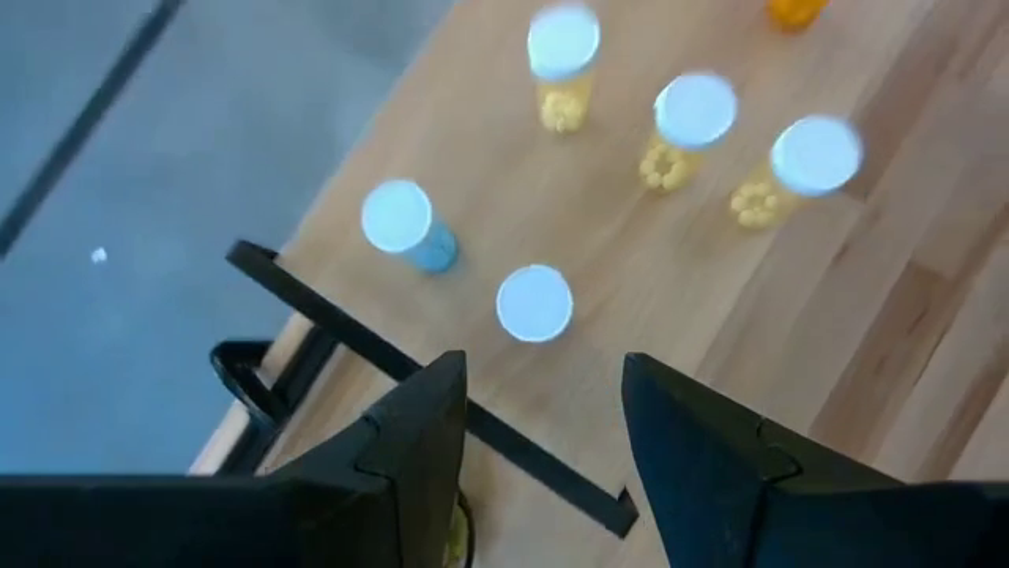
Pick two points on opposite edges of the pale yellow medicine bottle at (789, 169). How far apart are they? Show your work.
Physical size ≈ 2.2 cm
Opposite edges: (771, 151), (817, 197)
Size in pixels = √((817 - 771)² + (197 - 151)²) = 65 px
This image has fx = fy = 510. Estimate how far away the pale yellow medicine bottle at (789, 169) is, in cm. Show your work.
Depth = focal length × physical size / size in pixels = 510 × 2.2 / 65 = 17.3 cm
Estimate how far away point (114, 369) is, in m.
1.29
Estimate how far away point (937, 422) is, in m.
0.34
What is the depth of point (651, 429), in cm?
9.0
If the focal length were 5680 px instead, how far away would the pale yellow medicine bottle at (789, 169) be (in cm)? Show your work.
Depth = focal length × physical size / size in pixels = 5680 × 2.2 / 65 = 192.2 cm
